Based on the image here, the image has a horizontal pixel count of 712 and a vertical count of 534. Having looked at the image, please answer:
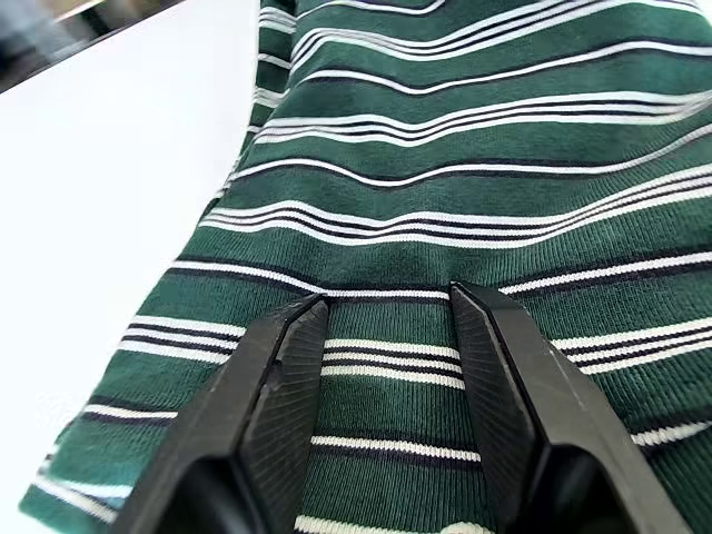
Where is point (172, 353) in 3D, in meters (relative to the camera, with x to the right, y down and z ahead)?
(-0.055, 0.019, 0.095)

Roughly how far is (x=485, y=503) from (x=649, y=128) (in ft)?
0.401

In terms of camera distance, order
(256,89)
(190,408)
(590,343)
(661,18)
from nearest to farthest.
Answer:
(190,408) < (590,343) < (661,18) < (256,89)

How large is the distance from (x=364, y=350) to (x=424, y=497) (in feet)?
0.124

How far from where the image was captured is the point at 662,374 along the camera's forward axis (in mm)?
72

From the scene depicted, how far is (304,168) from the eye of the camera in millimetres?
123

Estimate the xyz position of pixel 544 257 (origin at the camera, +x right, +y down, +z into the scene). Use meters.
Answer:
(0.050, -0.008, 0.095)

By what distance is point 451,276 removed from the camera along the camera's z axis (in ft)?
0.334

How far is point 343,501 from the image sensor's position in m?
0.079

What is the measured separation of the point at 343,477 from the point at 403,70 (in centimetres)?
15.5

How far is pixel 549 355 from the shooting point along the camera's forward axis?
63 mm

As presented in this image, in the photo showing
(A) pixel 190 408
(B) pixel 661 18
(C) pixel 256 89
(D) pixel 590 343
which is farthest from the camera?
(C) pixel 256 89

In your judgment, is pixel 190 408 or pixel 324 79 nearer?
pixel 190 408

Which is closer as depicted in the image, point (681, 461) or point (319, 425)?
point (681, 461)

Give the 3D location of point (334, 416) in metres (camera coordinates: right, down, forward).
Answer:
(-0.009, 0.035, 0.089)

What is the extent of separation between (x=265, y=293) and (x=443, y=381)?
0.058m

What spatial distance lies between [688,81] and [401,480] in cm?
15.3

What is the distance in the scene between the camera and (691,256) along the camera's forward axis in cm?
8.2

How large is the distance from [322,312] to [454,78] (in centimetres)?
11.4

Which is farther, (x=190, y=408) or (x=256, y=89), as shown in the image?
(x=256, y=89)

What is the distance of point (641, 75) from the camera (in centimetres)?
11.3

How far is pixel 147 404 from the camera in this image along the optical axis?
0.087 m

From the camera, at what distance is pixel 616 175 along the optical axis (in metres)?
0.108
